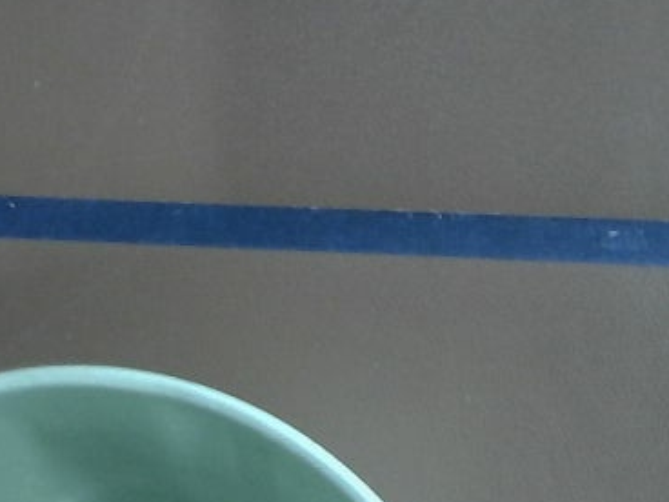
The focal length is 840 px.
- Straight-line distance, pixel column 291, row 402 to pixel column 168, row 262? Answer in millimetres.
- That's roughly 42 mm.
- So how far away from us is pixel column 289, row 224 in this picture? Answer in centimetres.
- I'd estimate 18.8 cm.
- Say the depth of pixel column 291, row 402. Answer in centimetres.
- It's 18.4 cm away.
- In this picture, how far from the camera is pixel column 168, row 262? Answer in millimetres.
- 189 mm, roughly.
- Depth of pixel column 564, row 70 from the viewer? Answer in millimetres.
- It's 187 mm away.
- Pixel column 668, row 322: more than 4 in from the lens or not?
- Yes
